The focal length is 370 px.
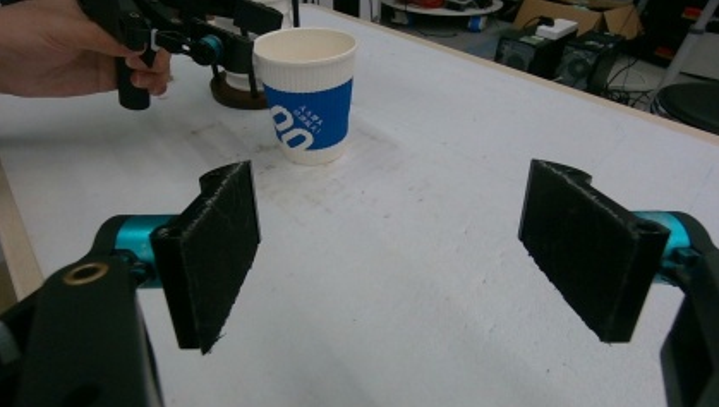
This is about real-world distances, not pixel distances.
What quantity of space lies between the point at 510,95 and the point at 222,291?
0.425 m

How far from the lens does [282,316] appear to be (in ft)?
0.678

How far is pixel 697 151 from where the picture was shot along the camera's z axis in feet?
1.120

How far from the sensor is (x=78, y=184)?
0.291 metres

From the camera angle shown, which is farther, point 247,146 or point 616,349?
point 247,146

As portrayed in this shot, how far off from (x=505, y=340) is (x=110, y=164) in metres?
0.327

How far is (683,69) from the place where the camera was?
4.716ft

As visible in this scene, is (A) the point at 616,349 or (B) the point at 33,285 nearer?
(A) the point at 616,349

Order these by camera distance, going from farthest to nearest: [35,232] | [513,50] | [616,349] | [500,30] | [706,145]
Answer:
1. [500,30]
2. [513,50]
3. [706,145]
4. [35,232]
5. [616,349]

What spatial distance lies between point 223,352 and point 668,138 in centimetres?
43.1

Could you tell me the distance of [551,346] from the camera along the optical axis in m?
0.196

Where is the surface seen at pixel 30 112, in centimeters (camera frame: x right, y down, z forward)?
(-33.6, -9.3, 37.9)

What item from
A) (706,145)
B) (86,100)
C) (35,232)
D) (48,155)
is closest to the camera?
(35,232)

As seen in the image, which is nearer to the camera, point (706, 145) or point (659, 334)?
point (659, 334)

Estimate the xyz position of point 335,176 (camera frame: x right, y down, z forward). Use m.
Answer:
(-0.020, -0.022, 0.306)

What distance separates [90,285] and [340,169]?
256mm

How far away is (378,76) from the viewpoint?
1.517 feet

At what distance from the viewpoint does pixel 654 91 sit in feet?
5.778

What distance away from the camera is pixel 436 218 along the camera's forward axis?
268 millimetres

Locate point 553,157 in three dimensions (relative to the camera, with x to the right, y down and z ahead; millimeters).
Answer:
(173, -41, 331)

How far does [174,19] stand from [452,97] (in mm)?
290

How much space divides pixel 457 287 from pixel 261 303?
0.115 m

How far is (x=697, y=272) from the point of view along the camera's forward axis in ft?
0.228
